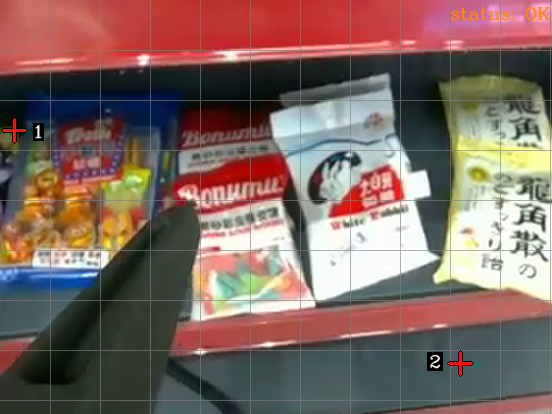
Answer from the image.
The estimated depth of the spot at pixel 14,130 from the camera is 70.5 centimeters.
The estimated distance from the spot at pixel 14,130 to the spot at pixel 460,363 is 72.8 centimeters.
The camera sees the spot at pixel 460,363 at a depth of 90.5 centimeters.
